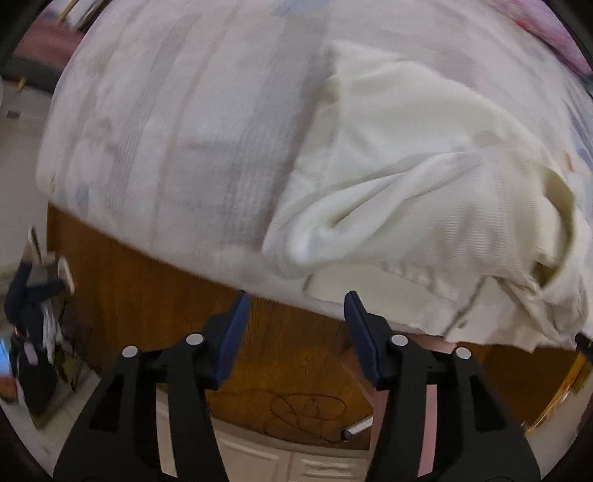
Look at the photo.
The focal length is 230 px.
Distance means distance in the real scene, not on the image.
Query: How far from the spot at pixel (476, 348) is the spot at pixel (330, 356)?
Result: around 28.8 inches
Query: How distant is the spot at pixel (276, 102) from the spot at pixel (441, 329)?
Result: around 12.6 inches
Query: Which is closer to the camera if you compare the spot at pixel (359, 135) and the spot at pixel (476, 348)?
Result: the spot at pixel (359, 135)
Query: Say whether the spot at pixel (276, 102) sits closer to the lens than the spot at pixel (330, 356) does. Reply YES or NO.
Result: YES
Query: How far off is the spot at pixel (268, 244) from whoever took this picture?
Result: around 8.5 inches
